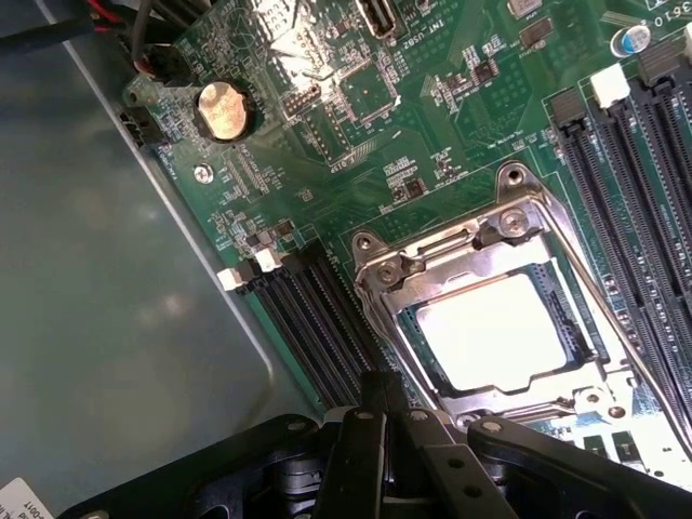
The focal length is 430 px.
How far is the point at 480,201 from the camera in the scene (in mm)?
139

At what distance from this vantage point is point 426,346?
0.529 ft

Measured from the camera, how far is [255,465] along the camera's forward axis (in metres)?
0.09

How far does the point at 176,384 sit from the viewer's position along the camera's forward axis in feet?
0.48

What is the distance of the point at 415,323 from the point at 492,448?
0.07m

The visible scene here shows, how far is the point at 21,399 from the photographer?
10.7 centimetres

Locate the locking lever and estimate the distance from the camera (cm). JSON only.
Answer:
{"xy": [617, 325], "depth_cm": 13.8}

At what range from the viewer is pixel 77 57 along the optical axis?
0.518 feet

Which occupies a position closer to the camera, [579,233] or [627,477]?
[627,477]

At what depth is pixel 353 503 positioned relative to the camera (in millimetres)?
71

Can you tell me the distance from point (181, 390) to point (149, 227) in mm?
62

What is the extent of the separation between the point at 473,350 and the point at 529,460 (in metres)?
0.06

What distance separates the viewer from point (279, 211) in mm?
164

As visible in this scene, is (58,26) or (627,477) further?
(58,26)

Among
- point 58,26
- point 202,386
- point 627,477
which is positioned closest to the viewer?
point 627,477

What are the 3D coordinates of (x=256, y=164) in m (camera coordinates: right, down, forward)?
(-0.033, -0.037, 0.160)

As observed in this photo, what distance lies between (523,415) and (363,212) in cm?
9.7

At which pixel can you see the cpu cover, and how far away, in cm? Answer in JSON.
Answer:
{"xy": [508, 234], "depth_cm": 13.3}

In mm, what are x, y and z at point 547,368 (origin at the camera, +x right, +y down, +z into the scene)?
(70, 36, 146)
